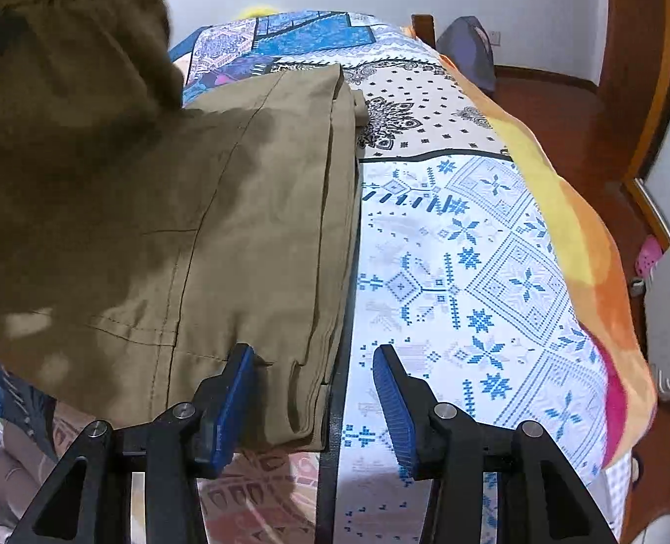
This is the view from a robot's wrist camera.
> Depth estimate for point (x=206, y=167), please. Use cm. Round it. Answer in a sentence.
Point (x=206, y=167) appears at a camera distance of 17 cm.
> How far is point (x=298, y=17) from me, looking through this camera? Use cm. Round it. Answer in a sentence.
The camera is separated from point (x=298, y=17) by 56 cm.
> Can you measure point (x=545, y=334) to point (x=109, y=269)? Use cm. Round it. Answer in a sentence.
Between point (x=545, y=334) and point (x=109, y=269), the distance is 23 cm.
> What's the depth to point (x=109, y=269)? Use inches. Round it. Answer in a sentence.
The depth of point (x=109, y=269) is 5 in.
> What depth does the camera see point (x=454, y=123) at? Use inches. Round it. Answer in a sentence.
Point (x=454, y=123) is at a depth of 9 in.
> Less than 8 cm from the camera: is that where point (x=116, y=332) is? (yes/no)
no
